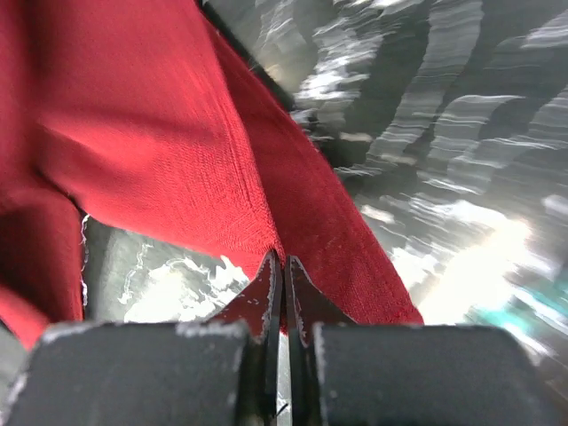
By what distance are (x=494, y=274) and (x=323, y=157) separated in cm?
12.7

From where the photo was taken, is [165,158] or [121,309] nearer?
[165,158]

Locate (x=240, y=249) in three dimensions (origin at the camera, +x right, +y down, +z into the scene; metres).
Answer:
(-0.029, 0.020, 0.211)

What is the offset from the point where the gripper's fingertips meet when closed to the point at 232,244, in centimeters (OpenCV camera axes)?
(-3.2, -0.2, 6.4)

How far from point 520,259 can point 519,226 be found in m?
0.02

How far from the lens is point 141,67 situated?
0.23 meters

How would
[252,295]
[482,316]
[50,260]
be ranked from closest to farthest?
1. [252,295]
2. [482,316]
3. [50,260]

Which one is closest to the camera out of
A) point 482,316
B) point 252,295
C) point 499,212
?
point 252,295

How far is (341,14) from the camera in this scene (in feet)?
0.62

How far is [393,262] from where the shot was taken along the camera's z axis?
224mm

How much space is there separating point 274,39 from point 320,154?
0.07m

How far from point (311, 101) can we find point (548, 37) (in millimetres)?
122

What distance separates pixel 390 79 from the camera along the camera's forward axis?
0.635 feet

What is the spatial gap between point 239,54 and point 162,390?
21.4cm

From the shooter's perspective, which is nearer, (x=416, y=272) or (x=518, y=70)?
(x=518, y=70)

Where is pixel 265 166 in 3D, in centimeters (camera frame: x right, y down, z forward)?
(-1.3, -3.0, 20.5)

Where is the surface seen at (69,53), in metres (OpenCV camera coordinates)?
(-0.150, -0.113, 0.237)

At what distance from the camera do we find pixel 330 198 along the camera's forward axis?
0.20 metres

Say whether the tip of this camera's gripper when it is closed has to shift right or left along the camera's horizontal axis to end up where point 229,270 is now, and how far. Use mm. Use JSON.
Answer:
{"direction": "left", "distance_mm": 41}

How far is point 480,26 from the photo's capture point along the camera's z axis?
0.18 meters

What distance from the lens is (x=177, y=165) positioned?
8.73 inches

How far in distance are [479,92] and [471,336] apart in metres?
0.19

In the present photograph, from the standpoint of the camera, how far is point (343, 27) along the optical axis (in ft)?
0.63

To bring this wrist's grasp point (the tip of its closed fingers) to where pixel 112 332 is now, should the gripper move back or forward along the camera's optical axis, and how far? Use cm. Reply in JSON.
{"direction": "back", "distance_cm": 11.6}

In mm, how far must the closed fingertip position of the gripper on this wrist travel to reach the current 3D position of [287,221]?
49

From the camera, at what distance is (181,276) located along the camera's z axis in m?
0.27

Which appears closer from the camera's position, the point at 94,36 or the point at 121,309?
the point at 94,36
